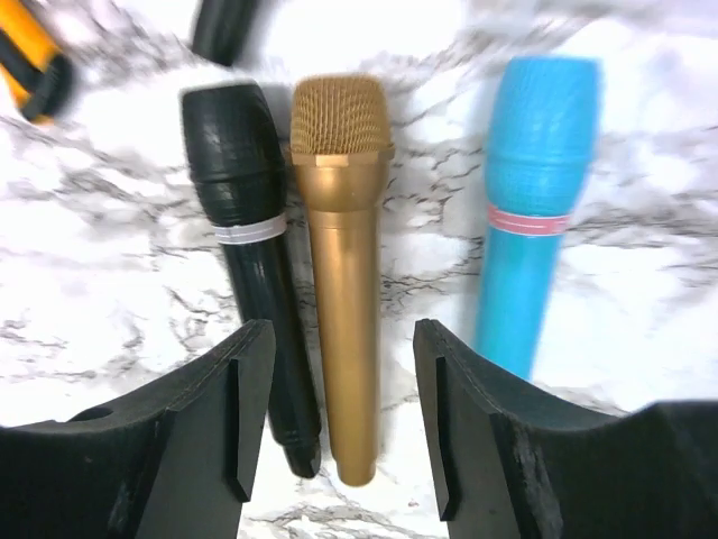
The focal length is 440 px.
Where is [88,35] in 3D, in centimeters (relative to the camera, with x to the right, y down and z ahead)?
(-13.9, -12.0, 22.1)

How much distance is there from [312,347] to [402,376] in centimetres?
5.8

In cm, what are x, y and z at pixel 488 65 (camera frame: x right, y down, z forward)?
(5.9, -9.5, 20.3)

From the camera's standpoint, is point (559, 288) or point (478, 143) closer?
point (478, 143)

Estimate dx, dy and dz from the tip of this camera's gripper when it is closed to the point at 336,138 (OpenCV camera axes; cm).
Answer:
(-0.5, -7.4, 3.2)

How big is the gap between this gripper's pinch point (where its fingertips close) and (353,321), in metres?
0.073

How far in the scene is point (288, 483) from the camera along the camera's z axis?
1.036 feet

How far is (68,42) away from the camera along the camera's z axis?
0.223 meters

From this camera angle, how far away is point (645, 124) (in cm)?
20.3

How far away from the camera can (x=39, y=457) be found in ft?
0.146

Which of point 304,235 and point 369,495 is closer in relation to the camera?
point 304,235

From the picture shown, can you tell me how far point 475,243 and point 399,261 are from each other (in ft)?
0.135

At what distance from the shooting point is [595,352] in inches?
9.76

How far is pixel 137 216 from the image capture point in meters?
0.254

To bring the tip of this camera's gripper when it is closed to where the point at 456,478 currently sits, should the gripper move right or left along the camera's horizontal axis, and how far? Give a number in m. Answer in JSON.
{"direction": "right", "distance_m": 0.025}

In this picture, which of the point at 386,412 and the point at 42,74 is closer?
the point at 42,74

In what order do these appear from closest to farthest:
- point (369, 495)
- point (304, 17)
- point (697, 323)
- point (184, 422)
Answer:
1. point (184, 422)
2. point (304, 17)
3. point (697, 323)
4. point (369, 495)

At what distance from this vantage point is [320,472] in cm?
30.8

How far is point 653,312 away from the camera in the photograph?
0.235m

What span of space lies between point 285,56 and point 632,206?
0.186 m

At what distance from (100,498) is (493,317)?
0.631ft

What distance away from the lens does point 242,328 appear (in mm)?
131

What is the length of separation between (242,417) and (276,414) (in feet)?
0.500

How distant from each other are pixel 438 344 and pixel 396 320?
0.144 metres

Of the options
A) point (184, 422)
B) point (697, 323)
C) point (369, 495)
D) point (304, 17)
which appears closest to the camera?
point (184, 422)

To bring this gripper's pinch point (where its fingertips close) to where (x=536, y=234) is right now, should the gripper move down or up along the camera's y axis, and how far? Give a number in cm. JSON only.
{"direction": "up", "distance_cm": 3.6}

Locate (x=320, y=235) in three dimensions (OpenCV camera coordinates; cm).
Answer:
(-1.9, -1.7, 20.5)
